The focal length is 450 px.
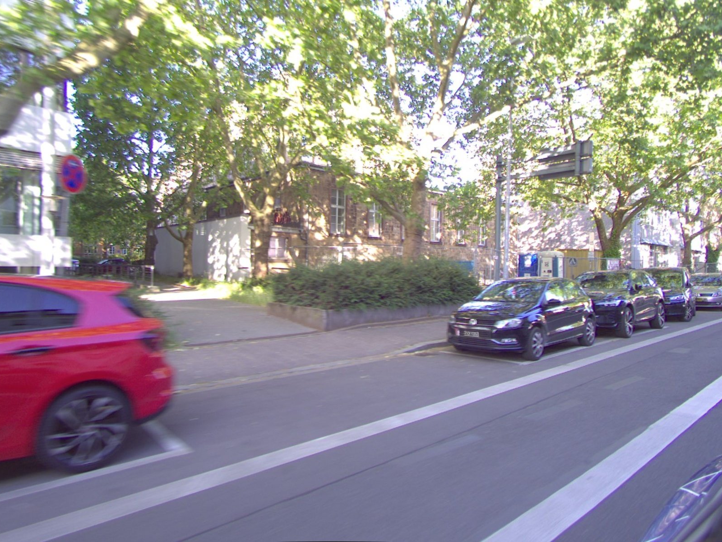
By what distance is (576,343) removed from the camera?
389 inches

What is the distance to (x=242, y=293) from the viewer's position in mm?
15983

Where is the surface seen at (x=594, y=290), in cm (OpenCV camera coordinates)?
(572, 45, 1140)

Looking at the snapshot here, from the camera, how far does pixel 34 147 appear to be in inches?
646

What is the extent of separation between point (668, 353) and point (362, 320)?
19.9 ft

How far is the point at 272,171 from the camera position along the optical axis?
21462mm

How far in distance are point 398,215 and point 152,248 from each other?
81.7ft

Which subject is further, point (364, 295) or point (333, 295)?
point (364, 295)

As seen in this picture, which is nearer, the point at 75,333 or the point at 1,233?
the point at 75,333

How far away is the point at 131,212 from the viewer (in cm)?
3644

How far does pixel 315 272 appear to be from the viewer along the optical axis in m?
10.7

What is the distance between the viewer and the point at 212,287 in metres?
20.8

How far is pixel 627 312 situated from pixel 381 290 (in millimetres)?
5821

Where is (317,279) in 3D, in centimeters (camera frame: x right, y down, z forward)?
(-104, 18, 1043)

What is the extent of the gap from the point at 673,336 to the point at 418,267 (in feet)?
20.1

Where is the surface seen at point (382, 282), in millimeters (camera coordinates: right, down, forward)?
(516, 263, 11213)

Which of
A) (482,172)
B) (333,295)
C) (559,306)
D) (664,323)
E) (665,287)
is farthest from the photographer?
(482,172)

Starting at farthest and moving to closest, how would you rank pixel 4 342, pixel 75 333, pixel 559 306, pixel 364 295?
1. pixel 364 295
2. pixel 559 306
3. pixel 75 333
4. pixel 4 342

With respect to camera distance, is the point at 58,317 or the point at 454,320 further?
the point at 454,320

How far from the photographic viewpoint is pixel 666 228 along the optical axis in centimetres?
4420

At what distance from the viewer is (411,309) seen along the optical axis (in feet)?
39.6

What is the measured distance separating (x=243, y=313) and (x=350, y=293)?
305 cm

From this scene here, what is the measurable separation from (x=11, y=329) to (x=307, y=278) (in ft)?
25.4
